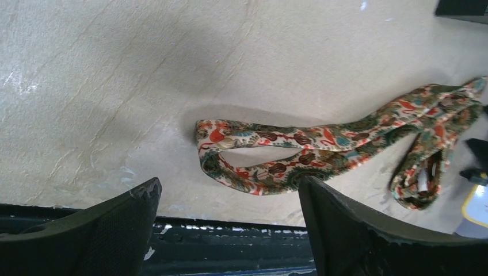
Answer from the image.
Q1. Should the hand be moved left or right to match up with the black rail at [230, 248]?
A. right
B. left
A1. B.

